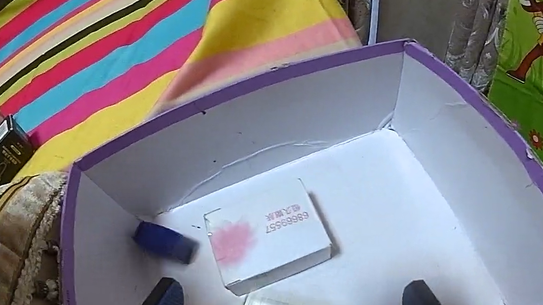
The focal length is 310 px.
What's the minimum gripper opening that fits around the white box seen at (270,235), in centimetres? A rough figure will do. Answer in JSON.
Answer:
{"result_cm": 9}
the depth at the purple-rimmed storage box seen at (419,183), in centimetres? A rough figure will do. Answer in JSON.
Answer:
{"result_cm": 29}
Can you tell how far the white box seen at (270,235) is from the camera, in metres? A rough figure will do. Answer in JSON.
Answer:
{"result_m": 0.24}
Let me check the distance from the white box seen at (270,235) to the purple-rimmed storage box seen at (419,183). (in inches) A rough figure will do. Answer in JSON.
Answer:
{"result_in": 6}
